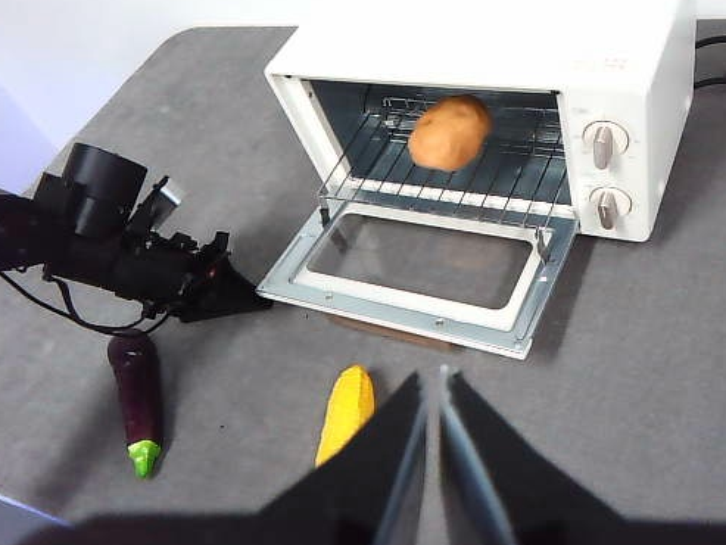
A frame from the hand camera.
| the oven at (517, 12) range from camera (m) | 0.59 |
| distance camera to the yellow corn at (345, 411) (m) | 0.57 |
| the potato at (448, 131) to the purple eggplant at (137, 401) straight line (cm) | 39 |
